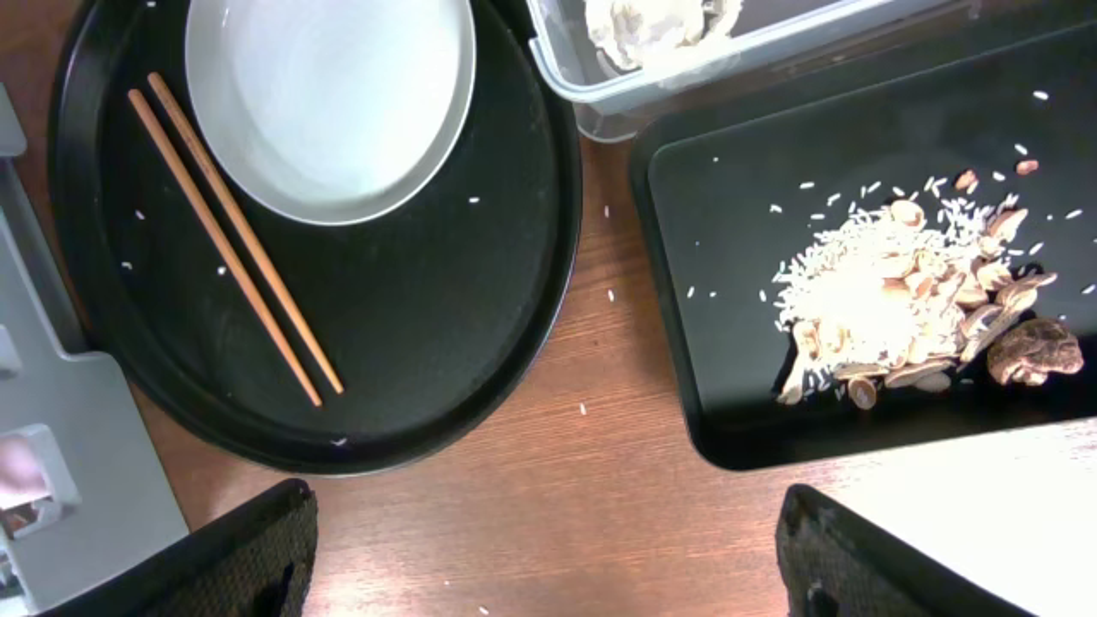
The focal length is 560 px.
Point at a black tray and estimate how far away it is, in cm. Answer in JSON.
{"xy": [919, 112], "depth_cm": 28.0}
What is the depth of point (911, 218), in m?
0.286
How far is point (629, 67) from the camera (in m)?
0.272
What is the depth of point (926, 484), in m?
0.309
